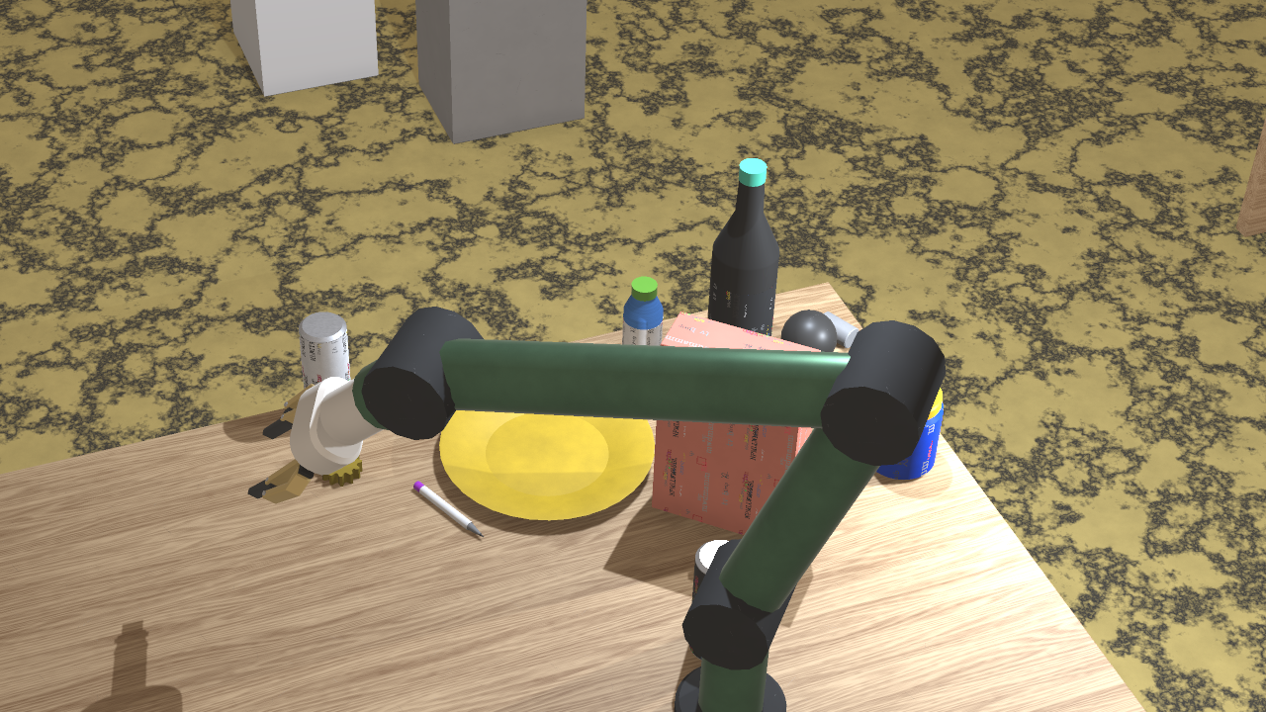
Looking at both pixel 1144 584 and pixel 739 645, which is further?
pixel 1144 584

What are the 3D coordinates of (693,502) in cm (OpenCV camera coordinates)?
(6.6, 16.0, 232.4)

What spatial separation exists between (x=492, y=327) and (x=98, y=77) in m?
1.136

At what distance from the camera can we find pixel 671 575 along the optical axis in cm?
227.7

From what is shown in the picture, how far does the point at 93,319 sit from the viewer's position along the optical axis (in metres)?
3.763

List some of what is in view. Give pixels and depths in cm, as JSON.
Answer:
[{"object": "bottle", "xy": [643, 314], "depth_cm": 246.4}]

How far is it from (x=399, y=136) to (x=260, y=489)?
219.8 cm

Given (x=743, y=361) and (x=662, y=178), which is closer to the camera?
(x=743, y=361)

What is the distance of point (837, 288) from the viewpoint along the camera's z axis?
12.794 ft

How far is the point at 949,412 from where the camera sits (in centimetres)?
365.0

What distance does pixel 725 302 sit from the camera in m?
2.420

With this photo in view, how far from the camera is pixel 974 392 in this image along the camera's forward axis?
12.115 feet

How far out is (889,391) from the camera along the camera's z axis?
1.729m

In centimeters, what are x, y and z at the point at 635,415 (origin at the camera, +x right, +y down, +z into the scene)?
(0.2, 5.2, 185.5)

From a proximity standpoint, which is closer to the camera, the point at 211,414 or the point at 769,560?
the point at 769,560

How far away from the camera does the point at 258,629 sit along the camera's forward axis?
86.61 inches

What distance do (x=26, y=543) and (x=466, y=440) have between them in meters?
0.490

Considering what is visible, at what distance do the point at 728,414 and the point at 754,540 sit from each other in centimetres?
15.9
